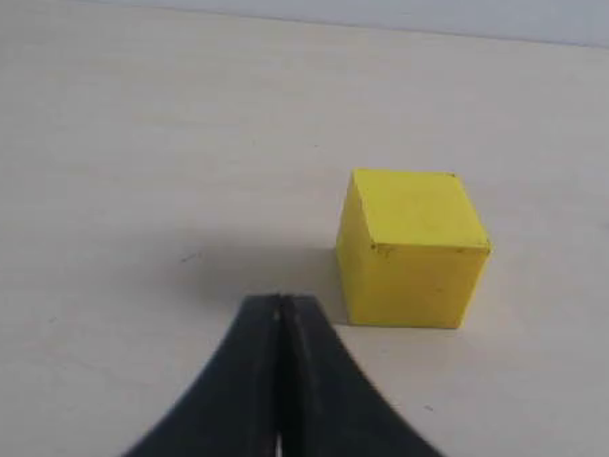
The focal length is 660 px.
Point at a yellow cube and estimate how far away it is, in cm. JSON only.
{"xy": [412, 249], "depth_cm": 31.9}
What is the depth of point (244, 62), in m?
0.588
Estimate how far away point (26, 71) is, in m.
0.533
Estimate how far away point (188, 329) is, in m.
0.336
